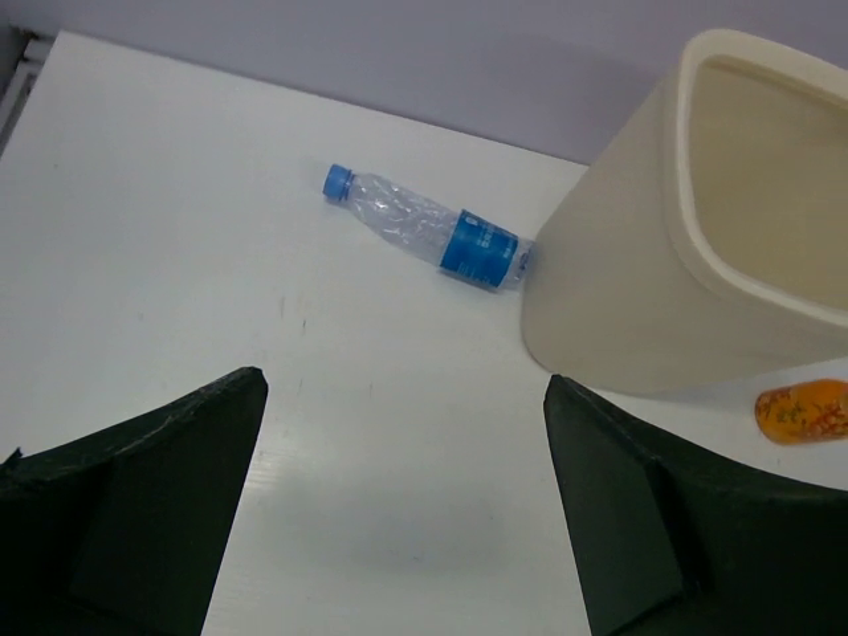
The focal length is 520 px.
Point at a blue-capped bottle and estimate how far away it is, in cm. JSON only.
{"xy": [464, 244], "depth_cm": 50.2}
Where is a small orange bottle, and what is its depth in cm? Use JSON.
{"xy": [808, 411], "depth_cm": 51.8}
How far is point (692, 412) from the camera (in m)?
0.563
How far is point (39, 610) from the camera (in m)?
0.067
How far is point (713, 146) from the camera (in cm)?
44.3
